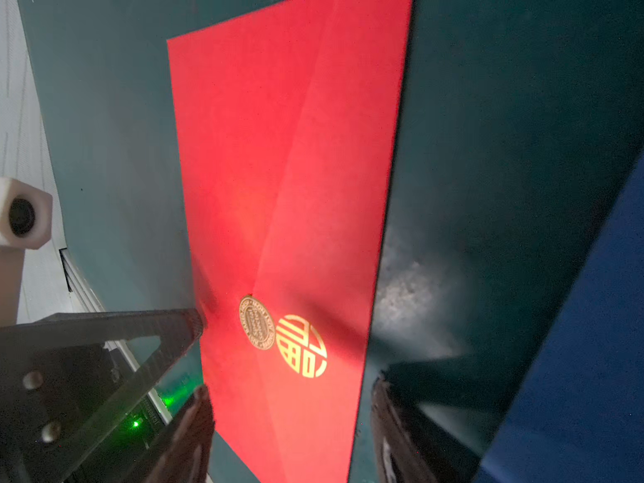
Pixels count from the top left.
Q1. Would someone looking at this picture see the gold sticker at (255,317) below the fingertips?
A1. no

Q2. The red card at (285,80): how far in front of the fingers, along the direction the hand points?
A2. 38mm

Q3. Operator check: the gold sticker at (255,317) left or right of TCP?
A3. left

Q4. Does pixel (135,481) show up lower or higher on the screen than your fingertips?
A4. lower

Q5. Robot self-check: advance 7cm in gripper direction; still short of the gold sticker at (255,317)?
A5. no

